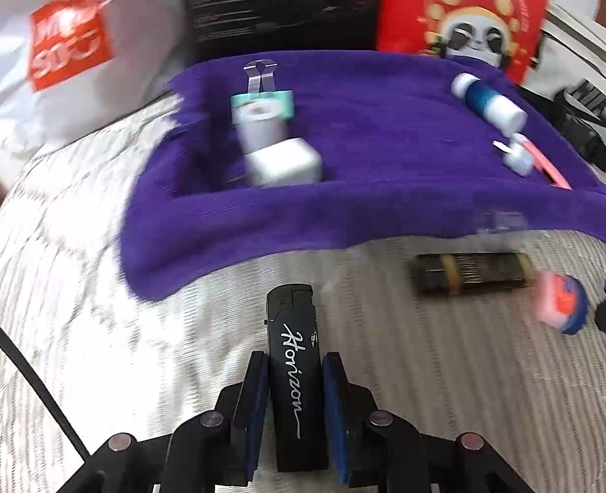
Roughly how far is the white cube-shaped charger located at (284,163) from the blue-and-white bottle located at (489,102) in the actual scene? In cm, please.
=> ~22.8 cm
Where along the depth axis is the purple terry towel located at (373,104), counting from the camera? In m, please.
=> Approximately 0.250 m.
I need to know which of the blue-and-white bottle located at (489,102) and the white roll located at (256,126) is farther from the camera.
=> The blue-and-white bottle, I'd say.
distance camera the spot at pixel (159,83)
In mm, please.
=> Around 268 mm.
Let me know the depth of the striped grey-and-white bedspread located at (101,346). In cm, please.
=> Roughly 12.8 cm.
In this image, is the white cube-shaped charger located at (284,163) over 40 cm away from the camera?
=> no
